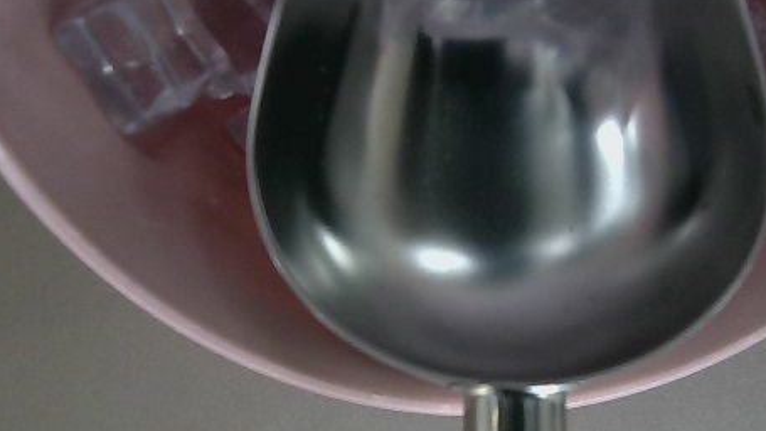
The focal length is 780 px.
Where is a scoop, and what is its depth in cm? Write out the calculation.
Location: (512, 174)
Endpoints: (322, 321), (741, 275)
Size in pixels = √((741 - 322)² + (321 - 275)²) = 422 px
Actual size ≈ 7.6 cm
Depth = focal length × actual size / size in pixels = 780 × 7.6 / 422 = 14.0 cm
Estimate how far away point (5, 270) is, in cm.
22.5
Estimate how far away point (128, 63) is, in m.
0.162
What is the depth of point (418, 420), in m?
0.272
